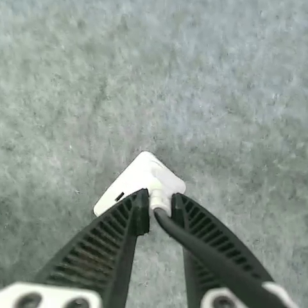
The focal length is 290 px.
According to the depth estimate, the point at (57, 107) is 205 mm from the camera.
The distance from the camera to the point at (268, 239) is 177 mm.
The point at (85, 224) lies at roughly 195 mm from the camera.
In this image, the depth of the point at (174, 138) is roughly 191 mm.
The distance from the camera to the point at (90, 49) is 205 mm.
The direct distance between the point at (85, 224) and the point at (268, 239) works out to 118 mm.
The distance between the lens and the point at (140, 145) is 194 mm.
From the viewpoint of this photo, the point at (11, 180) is 205 mm away.
